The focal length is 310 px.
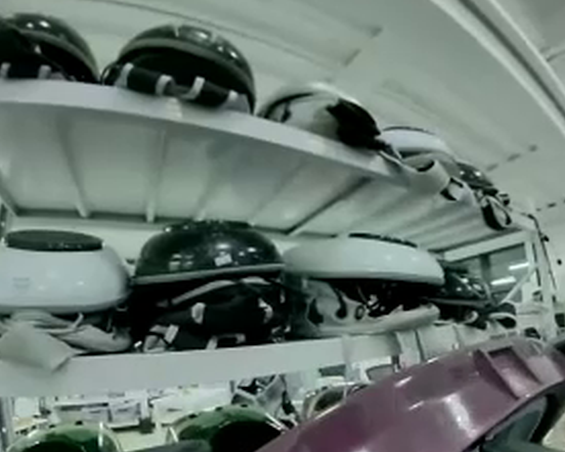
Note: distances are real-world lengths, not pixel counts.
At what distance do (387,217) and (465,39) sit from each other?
3.049 ft

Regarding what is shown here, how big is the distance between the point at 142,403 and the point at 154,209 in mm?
4724

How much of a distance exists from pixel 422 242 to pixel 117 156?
4.462 ft

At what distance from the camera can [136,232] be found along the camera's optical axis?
1008 mm

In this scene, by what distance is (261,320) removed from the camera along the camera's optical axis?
0.478 meters

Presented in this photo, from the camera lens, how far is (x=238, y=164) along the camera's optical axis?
754 millimetres

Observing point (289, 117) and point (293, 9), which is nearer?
point (289, 117)

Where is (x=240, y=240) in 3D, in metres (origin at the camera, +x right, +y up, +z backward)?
(-0.074, -0.024, -0.553)

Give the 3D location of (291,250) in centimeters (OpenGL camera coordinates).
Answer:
(2.3, -6.2, -79.5)

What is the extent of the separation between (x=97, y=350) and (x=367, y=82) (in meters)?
1.764

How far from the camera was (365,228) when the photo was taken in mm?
1246

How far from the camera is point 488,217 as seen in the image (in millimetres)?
871

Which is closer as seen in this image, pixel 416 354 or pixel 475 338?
pixel 416 354

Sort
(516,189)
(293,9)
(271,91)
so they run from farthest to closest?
(516,189) > (271,91) > (293,9)

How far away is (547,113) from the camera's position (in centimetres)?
151.4

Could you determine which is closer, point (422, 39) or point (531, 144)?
point (422, 39)

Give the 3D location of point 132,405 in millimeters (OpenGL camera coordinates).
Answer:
(-2484, -2663, -4236)

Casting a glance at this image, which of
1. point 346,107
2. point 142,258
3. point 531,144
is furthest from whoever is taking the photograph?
point 531,144

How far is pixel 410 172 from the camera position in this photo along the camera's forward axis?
28.49 inches

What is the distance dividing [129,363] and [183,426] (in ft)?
1.332

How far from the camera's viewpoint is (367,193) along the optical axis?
0.885 m

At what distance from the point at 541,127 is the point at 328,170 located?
192.1 centimetres

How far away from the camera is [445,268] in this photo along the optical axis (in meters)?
0.826
